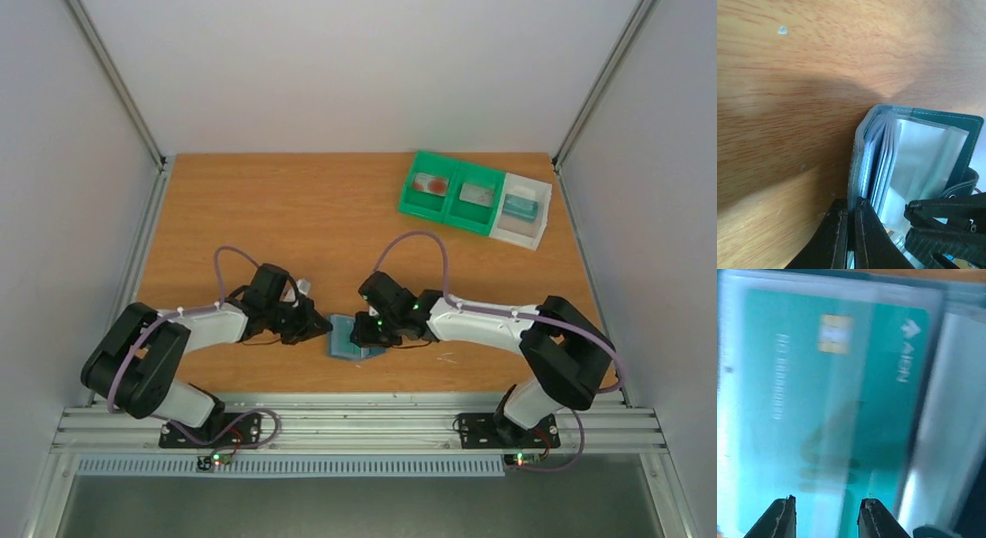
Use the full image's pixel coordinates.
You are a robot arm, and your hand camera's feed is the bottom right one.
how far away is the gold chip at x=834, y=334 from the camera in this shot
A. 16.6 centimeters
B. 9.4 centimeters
B

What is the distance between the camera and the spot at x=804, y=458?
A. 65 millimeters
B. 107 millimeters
B

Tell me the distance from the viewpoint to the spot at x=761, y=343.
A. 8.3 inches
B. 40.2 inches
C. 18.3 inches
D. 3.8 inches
D

